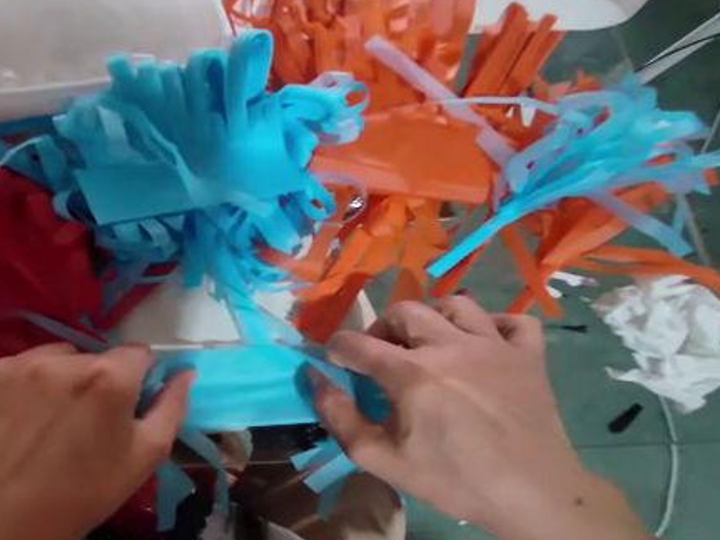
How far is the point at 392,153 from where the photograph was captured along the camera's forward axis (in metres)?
0.343

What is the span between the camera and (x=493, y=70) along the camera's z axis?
17.08 inches

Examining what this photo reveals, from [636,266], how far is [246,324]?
0.819 ft

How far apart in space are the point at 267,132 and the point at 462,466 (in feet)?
0.770

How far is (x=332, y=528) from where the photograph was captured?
17.99 inches

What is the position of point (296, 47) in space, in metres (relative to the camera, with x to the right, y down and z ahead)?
(-0.042, -0.187, 0.363)

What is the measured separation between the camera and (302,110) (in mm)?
315

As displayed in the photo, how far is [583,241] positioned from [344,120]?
17.3 centimetres

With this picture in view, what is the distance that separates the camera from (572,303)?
389 mm

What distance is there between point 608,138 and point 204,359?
276 millimetres

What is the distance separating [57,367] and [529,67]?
420mm

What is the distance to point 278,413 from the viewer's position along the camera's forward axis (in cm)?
28.2

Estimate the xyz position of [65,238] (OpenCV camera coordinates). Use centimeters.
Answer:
(-14.4, -2.4, 24.0)

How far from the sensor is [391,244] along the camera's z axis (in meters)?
0.350

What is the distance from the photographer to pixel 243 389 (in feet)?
0.909

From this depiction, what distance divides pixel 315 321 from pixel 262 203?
0.093 metres

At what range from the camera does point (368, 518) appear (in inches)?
18.73

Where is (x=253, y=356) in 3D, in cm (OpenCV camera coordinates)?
(-5.6, 6.3, 28.6)
